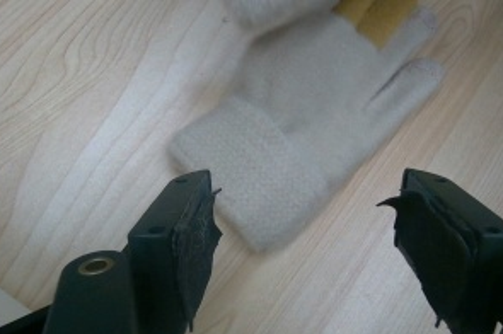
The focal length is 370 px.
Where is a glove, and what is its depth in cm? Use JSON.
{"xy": [328, 92], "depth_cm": 21.8}
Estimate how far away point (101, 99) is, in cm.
20.0
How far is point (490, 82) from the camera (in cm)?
24.7
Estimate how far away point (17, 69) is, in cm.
19.6
